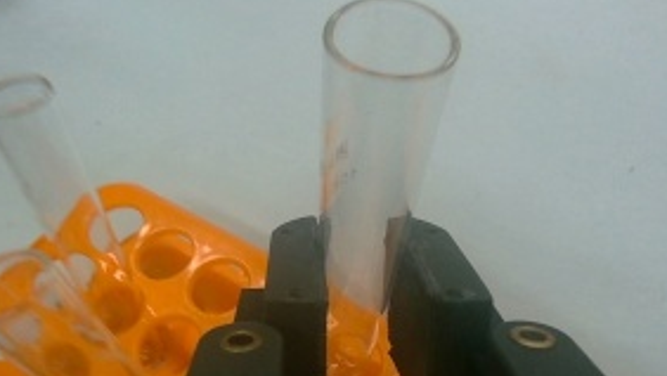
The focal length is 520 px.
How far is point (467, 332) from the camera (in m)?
0.078
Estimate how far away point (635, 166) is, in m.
0.226
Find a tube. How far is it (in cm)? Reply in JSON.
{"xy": [15, 102], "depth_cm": 10.1}
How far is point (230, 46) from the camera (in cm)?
29.8
